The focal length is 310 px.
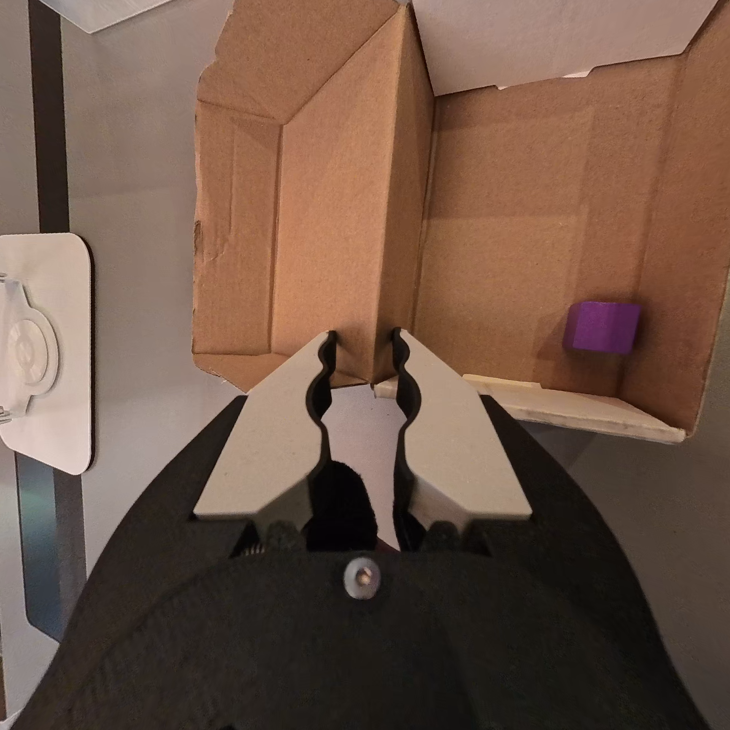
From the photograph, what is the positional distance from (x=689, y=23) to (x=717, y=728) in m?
0.29

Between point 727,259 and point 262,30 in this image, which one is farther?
point 262,30

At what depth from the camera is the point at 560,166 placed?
145mm

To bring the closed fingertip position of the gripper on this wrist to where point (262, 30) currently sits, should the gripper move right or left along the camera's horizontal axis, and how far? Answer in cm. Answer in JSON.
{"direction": "left", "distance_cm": 4.6}

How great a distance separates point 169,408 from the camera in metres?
0.25

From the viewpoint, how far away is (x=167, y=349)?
248 millimetres

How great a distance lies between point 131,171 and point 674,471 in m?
0.40

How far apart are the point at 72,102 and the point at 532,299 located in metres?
0.41

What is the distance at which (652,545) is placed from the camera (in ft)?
0.47

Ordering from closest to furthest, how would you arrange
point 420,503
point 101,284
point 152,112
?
point 420,503 < point 152,112 < point 101,284

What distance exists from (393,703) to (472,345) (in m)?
0.15

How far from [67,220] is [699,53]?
1.413 feet

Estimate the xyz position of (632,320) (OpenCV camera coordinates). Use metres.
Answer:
(0.105, -0.018, 0.121)

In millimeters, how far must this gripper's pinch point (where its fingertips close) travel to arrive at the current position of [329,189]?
77

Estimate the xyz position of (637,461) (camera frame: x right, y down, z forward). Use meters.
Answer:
(0.128, 0.045, 0.144)

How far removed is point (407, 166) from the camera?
0.14 metres

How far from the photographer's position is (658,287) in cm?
11.9

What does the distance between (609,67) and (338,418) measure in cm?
21.6

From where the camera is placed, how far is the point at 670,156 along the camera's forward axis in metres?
0.12

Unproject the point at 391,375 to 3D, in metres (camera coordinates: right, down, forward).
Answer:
(0.013, 0.005, 0.151)

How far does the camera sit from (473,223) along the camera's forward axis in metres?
0.16

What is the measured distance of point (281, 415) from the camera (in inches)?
3.39

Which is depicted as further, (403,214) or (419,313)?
(419,313)

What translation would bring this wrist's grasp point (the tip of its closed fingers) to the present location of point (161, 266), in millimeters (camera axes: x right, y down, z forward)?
(-162, -63, 92)

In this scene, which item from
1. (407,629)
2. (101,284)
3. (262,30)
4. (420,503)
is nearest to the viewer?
(407,629)

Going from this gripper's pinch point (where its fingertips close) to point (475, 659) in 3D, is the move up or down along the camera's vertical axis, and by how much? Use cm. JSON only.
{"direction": "down", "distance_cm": 5.5}

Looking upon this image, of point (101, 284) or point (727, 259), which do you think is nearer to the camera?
point (727, 259)
